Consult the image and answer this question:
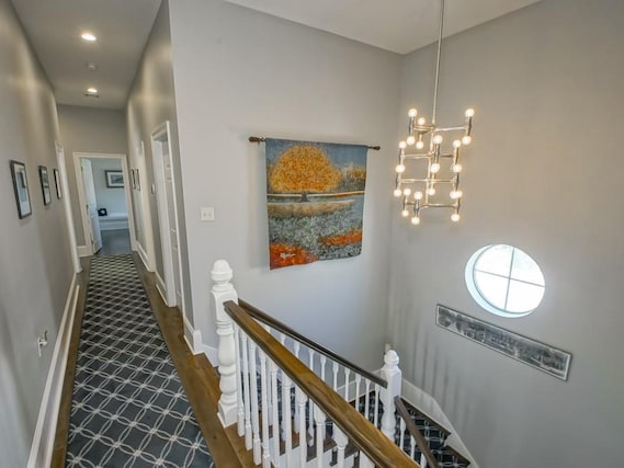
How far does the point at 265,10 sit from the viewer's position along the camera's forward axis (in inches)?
98.5

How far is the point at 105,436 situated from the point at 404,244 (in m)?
3.17

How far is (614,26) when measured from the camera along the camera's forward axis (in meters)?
2.06

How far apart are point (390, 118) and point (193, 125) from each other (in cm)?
220

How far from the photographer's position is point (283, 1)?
2.40 metres

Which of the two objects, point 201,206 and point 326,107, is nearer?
point 201,206

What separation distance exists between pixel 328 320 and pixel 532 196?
2251mm

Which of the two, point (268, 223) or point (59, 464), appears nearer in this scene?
point (59, 464)

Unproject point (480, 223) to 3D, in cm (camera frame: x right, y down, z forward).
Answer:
(160, -10, 292)

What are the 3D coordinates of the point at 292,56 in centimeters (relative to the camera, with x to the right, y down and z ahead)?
(-18, -158, 272)

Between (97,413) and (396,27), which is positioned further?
(396,27)

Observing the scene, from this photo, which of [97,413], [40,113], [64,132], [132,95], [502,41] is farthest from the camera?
[64,132]

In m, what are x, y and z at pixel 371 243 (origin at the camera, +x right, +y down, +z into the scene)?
(0.70, 0.12, 3.64)

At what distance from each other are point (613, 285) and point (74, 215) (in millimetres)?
7392

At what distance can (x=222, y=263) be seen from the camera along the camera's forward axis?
1697 mm

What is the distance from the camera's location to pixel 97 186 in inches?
362

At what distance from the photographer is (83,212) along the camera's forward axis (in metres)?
5.77

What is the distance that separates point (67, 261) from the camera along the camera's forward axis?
3.67 m

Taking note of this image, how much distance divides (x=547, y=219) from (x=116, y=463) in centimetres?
336

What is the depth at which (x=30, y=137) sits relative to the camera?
251 centimetres

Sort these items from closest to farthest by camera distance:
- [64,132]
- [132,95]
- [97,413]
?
[97,413], [132,95], [64,132]

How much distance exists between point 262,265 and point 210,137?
1203 millimetres

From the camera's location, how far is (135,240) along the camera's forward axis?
6.09 meters
